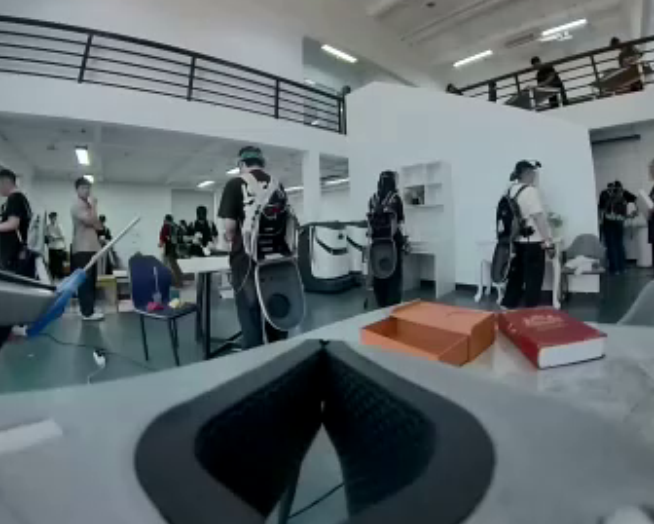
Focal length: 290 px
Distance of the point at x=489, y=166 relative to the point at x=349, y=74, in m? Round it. The direct distance between the point at x=349, y=74 and the point at x=489, y=166 works out to 5.42 m.
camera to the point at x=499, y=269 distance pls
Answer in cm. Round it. The point at x=499, y=269 lies at roughly 283 cm from the camera.
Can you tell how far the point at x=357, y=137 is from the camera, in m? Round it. The camera sees the point at x=357, y=137 at a depth of 5.14 m.
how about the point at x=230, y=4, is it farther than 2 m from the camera Yes.
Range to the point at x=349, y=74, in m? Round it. The distance between the lens and the point at x=349, y=74 is 6.94 m.
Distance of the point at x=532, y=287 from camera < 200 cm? No.
